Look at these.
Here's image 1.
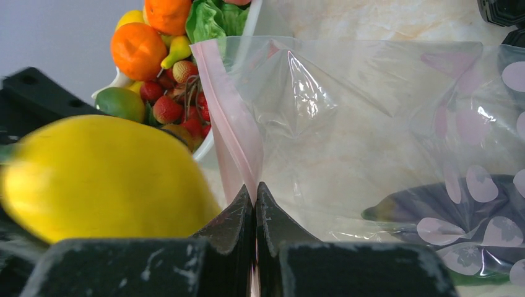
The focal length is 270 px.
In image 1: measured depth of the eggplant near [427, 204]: 31.4 centimeters.
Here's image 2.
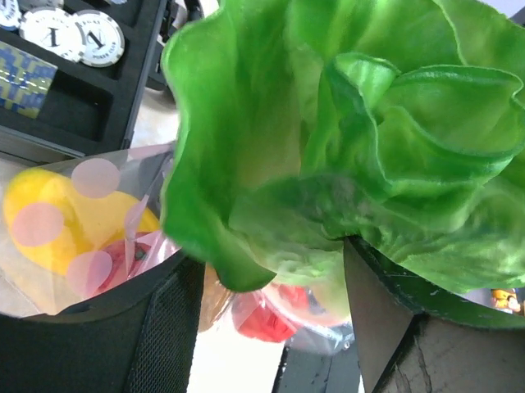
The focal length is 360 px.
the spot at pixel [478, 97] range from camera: 10.5 centimeters.
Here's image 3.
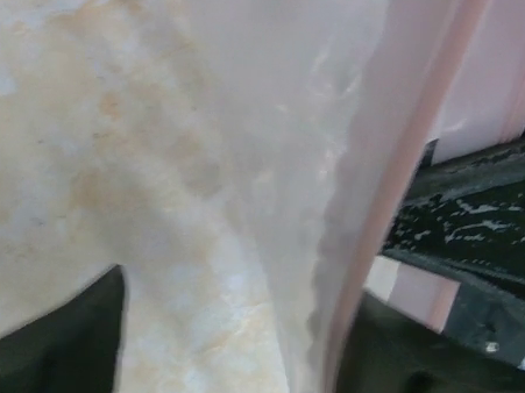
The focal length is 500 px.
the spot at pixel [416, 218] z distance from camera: 10.7 centimeters.
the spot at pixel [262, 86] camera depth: 31.7 centimeters.
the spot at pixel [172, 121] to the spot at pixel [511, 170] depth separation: 19.0 centimeters.
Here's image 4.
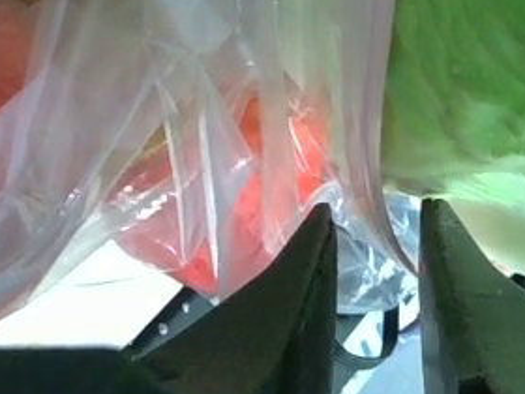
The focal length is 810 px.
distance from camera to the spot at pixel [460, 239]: 12.1 centimeters.
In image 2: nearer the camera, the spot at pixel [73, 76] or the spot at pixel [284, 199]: The spot at pixel [284, 199].
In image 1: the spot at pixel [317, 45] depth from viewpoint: 42.6 centimeters.
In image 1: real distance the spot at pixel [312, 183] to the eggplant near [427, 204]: 15.0 centimeters.
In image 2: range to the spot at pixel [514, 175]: 12.0 centimeters.
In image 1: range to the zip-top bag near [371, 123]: 38.0 centimeters.
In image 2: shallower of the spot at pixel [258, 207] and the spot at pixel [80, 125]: The spot at pixel [258, 207].
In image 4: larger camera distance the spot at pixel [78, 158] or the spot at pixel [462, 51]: The spot at pixel [78, 158].
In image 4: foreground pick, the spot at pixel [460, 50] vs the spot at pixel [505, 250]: The spot at pixel [460, 50].
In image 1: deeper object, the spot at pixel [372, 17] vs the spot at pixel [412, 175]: The spot at pixel [372, 17].
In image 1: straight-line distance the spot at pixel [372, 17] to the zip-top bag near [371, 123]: 17.5 centimeters.
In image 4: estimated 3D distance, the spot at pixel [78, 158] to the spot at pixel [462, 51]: 7.8 centimeters.
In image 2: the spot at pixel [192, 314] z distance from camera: 11.8 centimeters.
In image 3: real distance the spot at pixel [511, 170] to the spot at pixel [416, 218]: 2.0 centimeters.
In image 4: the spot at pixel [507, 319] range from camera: 9.1 centimeters.
